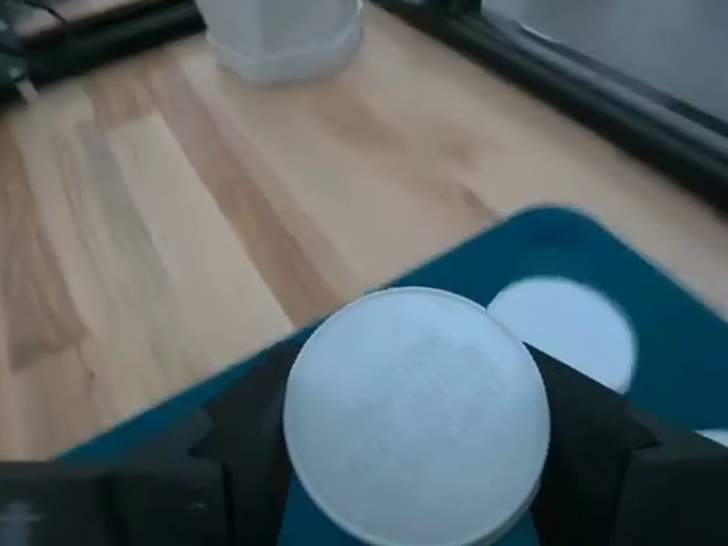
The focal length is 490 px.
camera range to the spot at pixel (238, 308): 25 cm
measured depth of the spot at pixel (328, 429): 8 cm
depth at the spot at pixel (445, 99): 36 cm
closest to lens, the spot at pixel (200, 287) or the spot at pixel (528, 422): the spot at pixel (528, 422)
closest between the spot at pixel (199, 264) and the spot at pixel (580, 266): the spot at pixel (580, 266)
